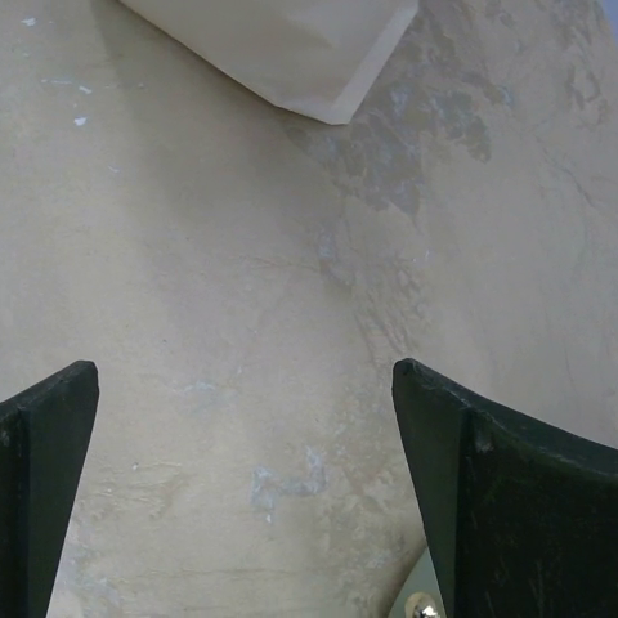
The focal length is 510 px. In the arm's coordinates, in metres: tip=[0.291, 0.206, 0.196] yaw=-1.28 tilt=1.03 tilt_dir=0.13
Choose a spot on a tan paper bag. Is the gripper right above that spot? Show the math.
Tan paper bag: pixel (312, 57)
Where the gripper would land: (175, 371)
Gap right in the picture: about 0.072 m
Gap up in the picture: about 0.188 m
Picture right, in the arm's axes = (cos(yaw), sin(yaw)) = (cos(-1.28), sin(-1.28)) = (0.287, -0.958)
Picture up, in the arm's axes = (-sin(yaw), cos(yaw)) = (0.958, 0.287)
Move = gap right * picture right + gap up * picture up = 0.072 * (0.287, -0.958) + 0.188 * (0.958, 0.287) = (0.201, -0.015) m
Target = tip + move = (0.291, 0.206) + (0.201, -0.015) = (0.492, 0.191) m
Distance to move = sqrt(0.201^2 + (-0.015)^2) = 0.202 m
Lined up (within 0.02 m)? 0.202 >= 0.02, so no
